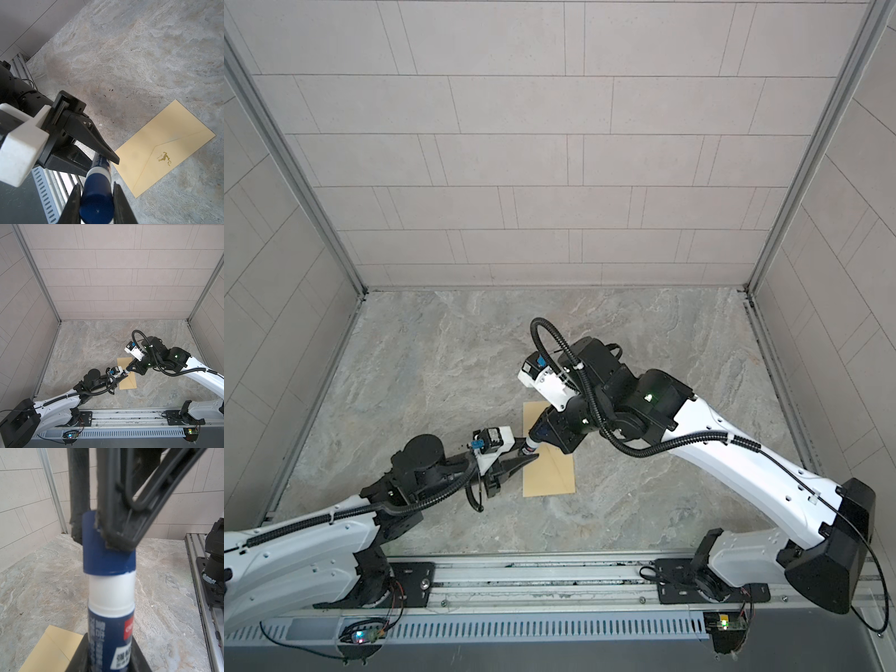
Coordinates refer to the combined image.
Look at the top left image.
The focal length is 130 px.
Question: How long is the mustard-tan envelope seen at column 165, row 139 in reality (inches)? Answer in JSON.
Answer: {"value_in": 8.7}

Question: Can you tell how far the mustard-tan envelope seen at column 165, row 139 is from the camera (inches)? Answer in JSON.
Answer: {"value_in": 11.9}

